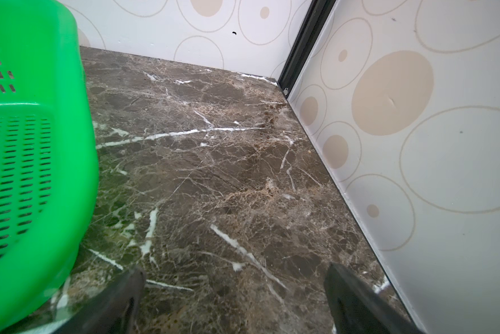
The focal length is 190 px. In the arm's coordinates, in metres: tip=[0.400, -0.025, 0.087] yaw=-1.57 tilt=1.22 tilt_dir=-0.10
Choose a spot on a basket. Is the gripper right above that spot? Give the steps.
Basket: at (32, 162)
Spot straight below the gripper: (212, 302)
Gap right in the image ≈ -0.175 m
Gap up in the image ≈ 0.089 m
Image right, in the arm's axes = (cos(yaw), sin(yaw)) = (cos(-1.57), sin(-1.57)) = (0.001, -1.000)
Image up, in the arm's axes = (-sin(yaw), cos(yaw)) = (1.000, 0.001)
Move = gap right * image right + gap up * image up = -0.175 * (0.001, -1.000) + 0.089 * (1.000, 0.001) = (0.089, 0.175) m
Goal = tip + move = (0.400, -0.025) + (0.089, 0.175) = (0.489, 0.150) m
Distance to move = sqrt(0.089^2 + 0.175^2) = 0.196 m
Lined up (within 0.02 m)? 0.196 >= 0.02, so no
